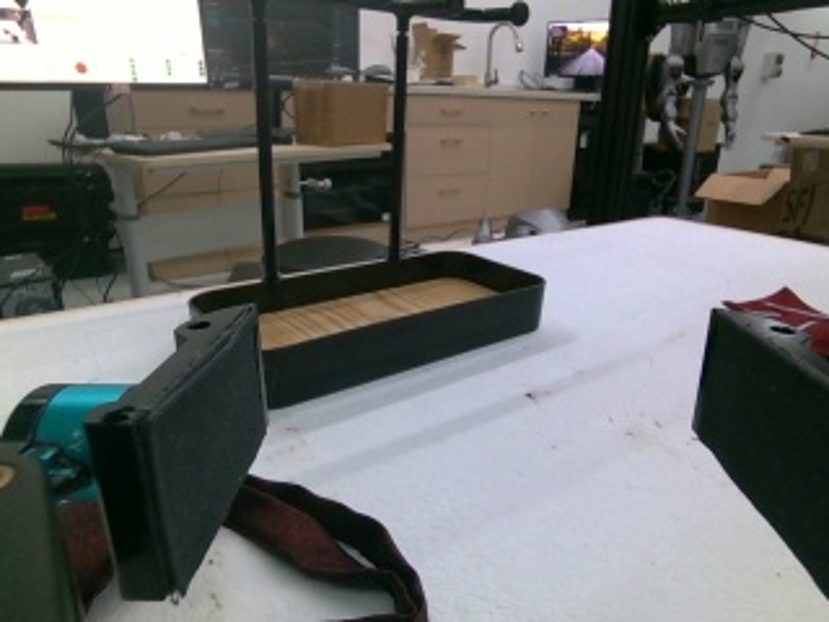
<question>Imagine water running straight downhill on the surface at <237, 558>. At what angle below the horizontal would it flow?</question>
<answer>approx. 0 deg</answer>
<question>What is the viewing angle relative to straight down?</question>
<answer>approx. 70 deg</answer>
